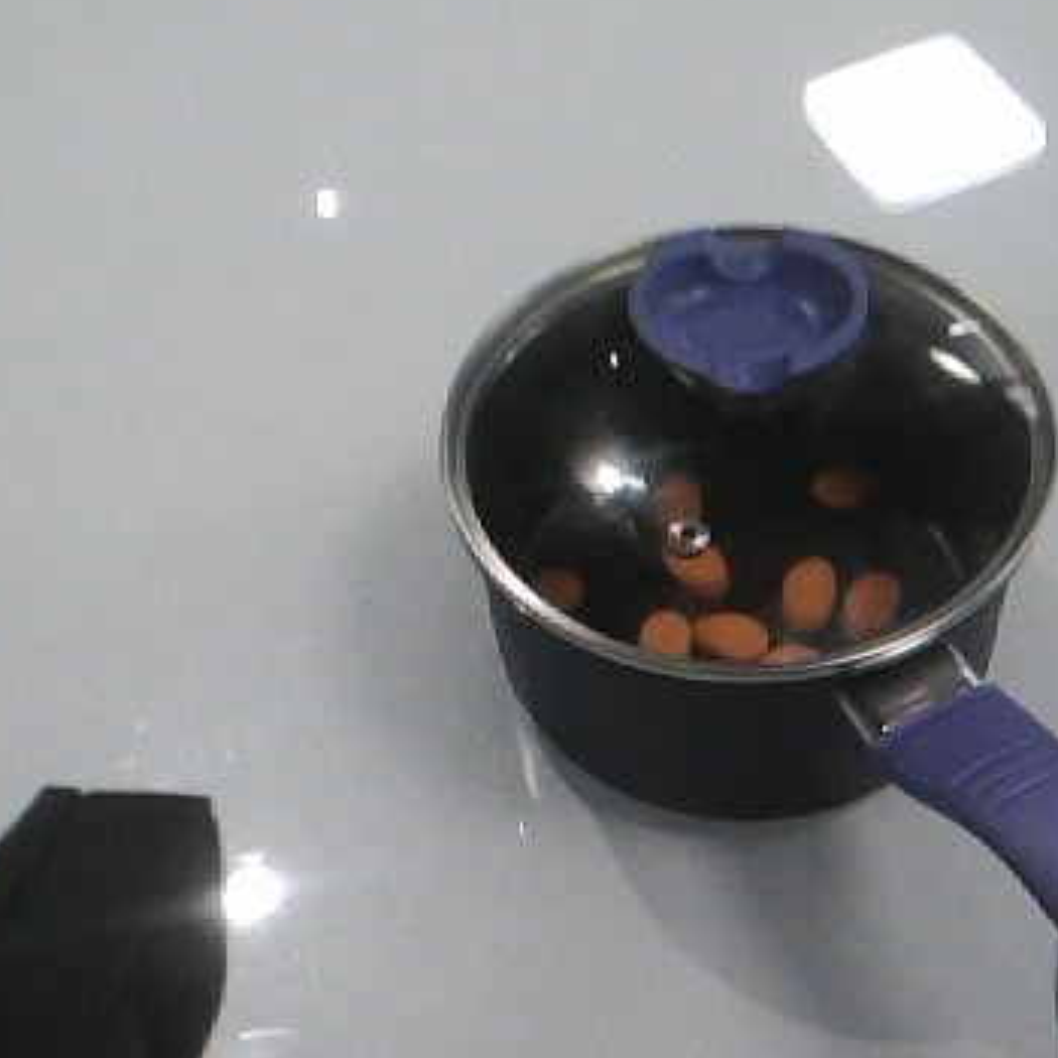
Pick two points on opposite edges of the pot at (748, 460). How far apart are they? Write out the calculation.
True size: about 17.4 cm
Opposite edges: (723, 813), (881, 252)
Size in pixels = sqrt((881 - 723)^2 + (813 - 252)^2) = 583 px
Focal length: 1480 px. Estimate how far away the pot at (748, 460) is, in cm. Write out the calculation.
Distance from the camera = focal length * true size / size in pixels = 1480 * 17.4 / 583 = 44.2 cm
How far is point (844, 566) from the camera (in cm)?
47.6
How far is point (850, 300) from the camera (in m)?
0.37
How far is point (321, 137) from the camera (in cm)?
65.7
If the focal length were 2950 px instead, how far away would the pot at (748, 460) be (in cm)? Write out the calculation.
Distance from the camera = focal length * true size / size in pixels = 2950 * 17.4 / 583 = 88.0 cm
